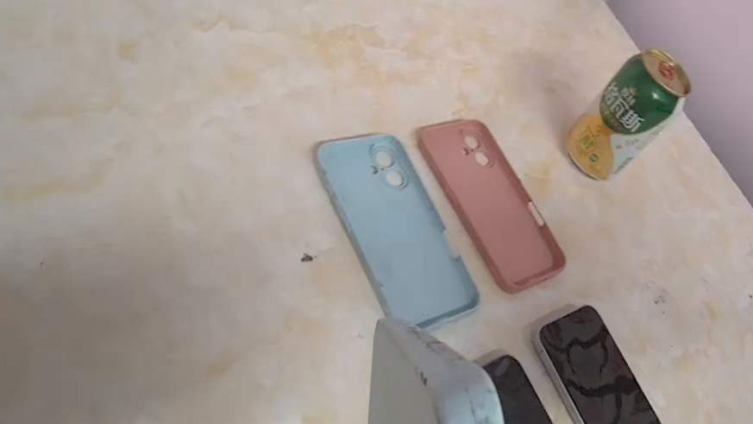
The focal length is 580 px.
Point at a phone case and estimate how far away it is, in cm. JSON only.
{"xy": [486, 192], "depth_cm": 48.9}
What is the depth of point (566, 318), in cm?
45.0
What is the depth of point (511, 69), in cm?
61.3
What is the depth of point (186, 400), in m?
0.301
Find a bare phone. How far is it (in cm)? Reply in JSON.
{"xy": [612, 411], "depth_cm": 42.7}
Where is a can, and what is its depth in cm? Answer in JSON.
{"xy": [641, 102], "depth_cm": 50.6}
